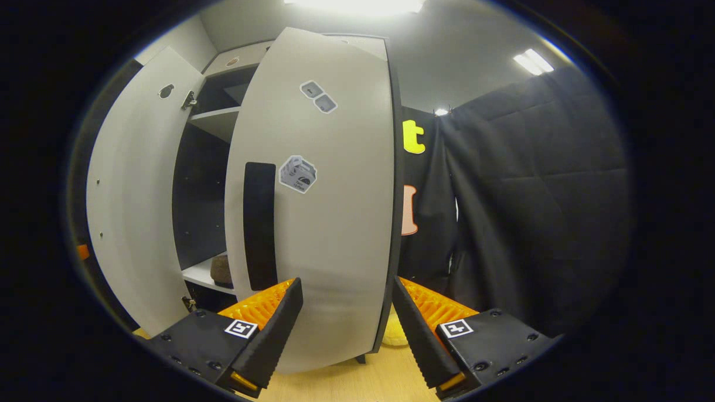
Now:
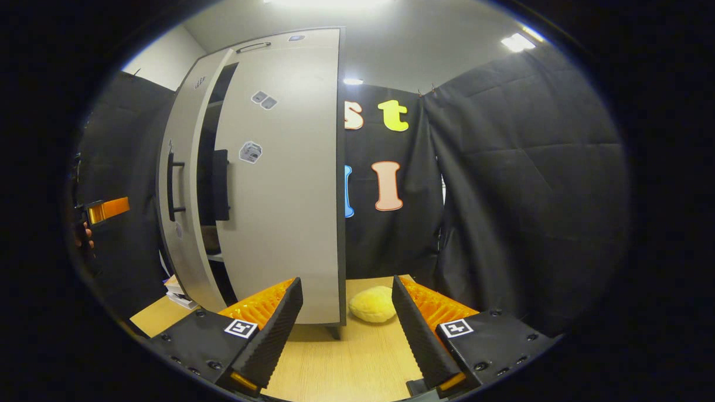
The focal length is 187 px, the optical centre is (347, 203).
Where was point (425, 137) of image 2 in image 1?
[440, 160]
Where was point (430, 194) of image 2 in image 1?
[444, 219]
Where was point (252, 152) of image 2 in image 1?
[301, 175]
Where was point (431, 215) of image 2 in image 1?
[445, 240]
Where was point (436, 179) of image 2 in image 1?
[451, 204]
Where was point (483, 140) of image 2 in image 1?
[501, 167]
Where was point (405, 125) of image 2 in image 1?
[422, 147]
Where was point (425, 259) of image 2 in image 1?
[436, 281]
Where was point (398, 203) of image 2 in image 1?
[414, 228]
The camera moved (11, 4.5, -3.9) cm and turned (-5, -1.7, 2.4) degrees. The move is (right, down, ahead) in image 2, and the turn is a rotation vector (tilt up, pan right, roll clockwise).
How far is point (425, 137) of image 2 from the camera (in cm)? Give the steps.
Match in image 1: (440, 160)
Lens distortion: too large to triangulate
Depth ≈ 103.1 cm
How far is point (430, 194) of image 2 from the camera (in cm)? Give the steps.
Match in image 1: (444, 219)
Lens distortion: too large to triangulate
Depth ≈ 99.7 cm
